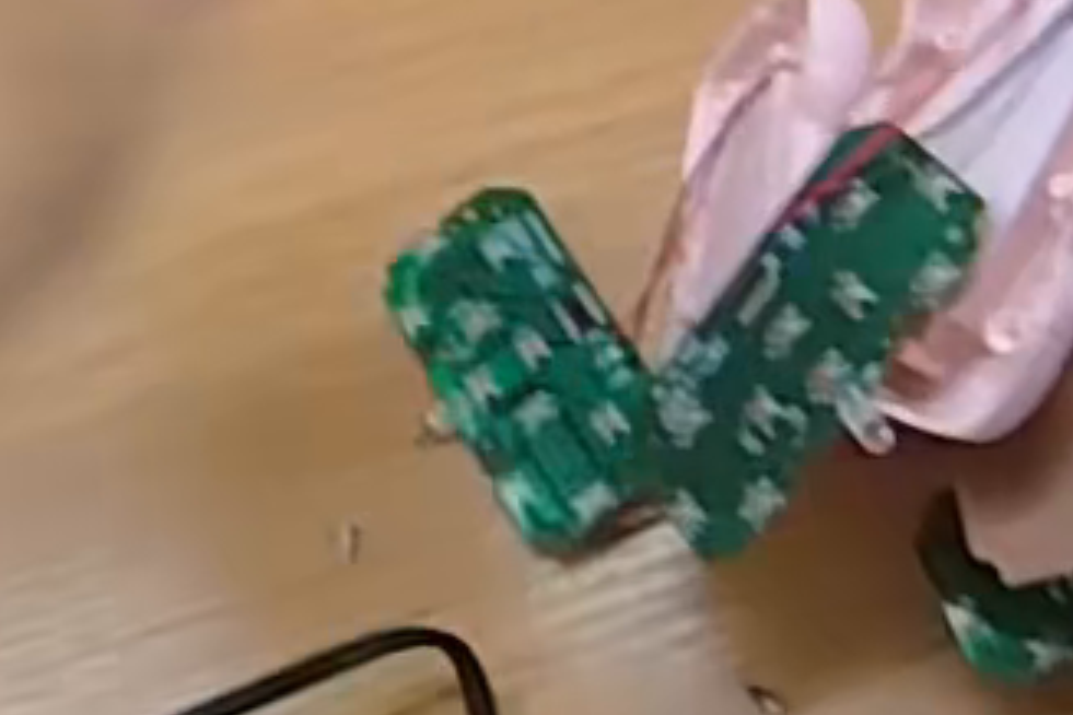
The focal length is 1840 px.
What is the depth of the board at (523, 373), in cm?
36.1
